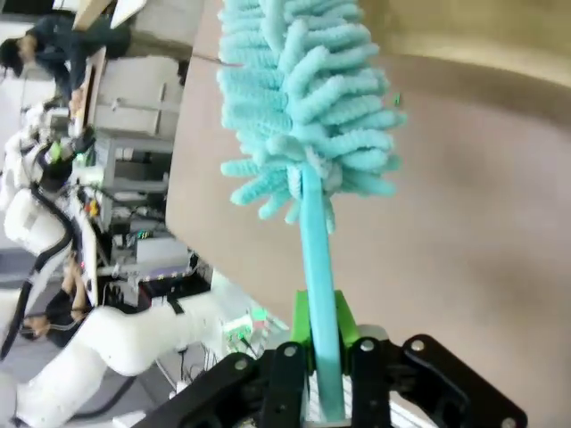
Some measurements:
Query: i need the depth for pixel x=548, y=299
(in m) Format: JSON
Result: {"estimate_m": 0.242}
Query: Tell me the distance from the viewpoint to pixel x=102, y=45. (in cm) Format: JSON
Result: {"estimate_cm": 152.7}
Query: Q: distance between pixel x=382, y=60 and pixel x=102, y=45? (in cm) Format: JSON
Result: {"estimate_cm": 186.0}
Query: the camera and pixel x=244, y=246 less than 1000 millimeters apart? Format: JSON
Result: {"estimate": true}
